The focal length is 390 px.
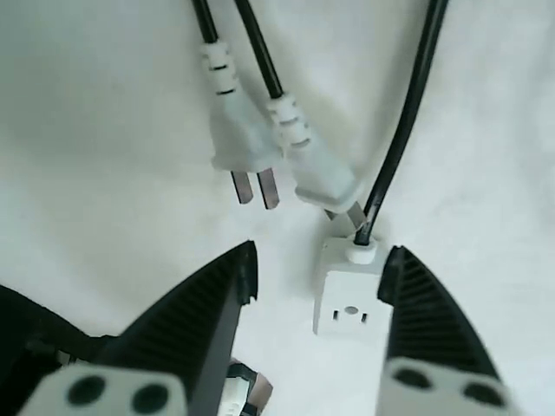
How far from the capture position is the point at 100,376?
0.074 m

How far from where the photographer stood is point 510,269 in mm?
159

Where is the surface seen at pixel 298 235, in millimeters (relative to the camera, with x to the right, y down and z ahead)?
(5, 11, 162)

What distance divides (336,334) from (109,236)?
4.43 inches

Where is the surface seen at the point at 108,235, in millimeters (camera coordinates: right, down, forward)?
(-81, 12, 179)

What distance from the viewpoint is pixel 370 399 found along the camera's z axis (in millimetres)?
258

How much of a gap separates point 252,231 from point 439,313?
8.7 centimetres

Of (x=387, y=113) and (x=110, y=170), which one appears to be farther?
(x=110, y=170)

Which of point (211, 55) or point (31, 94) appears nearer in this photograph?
point (211, 55)

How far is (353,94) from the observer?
11.8cm

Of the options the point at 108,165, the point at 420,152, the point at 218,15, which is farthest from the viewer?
the point at 108,165

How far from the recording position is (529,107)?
11.4 centimetres

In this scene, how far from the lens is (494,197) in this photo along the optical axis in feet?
0.448

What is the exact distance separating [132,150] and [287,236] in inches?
2.71

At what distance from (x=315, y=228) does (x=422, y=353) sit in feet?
0.262

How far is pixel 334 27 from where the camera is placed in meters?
0.106

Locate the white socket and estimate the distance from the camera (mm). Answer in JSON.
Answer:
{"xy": [348, 294], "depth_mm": 159}

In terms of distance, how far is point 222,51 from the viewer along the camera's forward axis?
11.0cm
